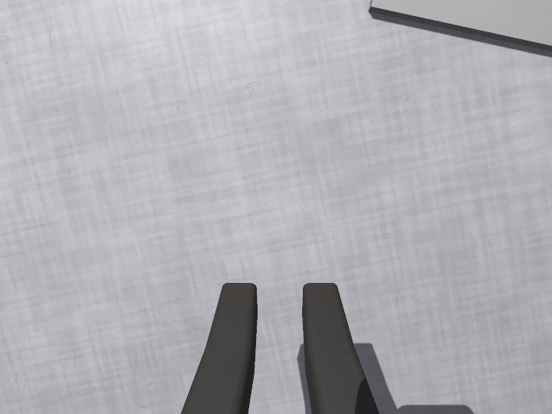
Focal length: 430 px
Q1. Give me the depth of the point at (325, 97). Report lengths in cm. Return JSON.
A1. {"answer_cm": 20.4}

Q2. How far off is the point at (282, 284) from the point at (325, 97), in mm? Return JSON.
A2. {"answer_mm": 92}

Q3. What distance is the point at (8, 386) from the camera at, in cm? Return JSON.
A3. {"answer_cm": 22.0}

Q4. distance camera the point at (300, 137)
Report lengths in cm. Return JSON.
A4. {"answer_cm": 20.6}

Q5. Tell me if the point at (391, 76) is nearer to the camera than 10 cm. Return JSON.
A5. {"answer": false}

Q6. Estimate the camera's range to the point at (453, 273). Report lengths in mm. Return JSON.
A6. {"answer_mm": 211}

